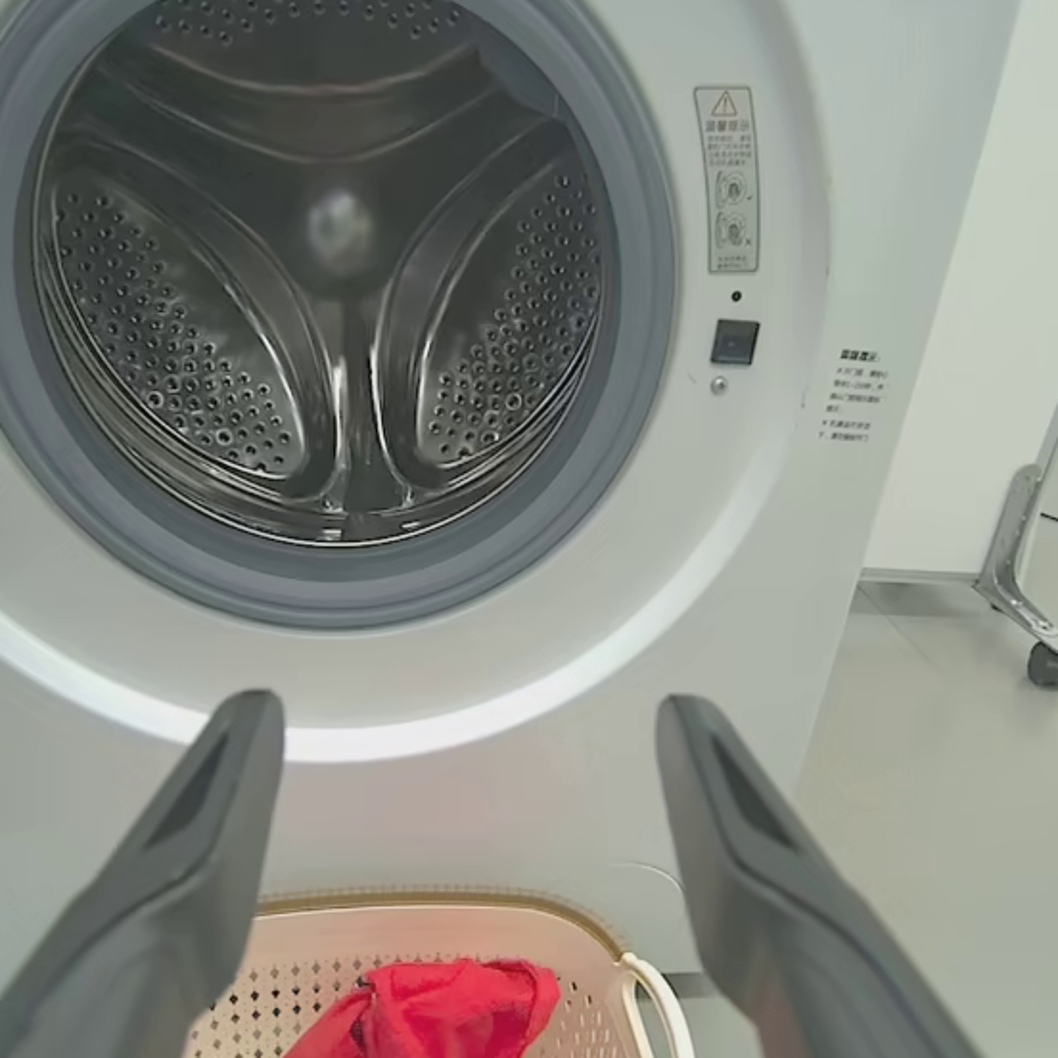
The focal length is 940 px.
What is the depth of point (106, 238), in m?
0.71
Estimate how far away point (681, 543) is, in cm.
49.5
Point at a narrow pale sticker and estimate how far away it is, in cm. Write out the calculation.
Pixel: (723, 177)
Edge pixels: (723, 87), (738, 272)
Size in the image = √((738 − 723)² + (272 − 87)²) = 186 px
Physical size ≈ 7.7 cm
Distance from the camera = focal length × physical size ÷ size in the image = 940 × 7.7 ÷ 186 = 38.9 cm
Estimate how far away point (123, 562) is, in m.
0.47
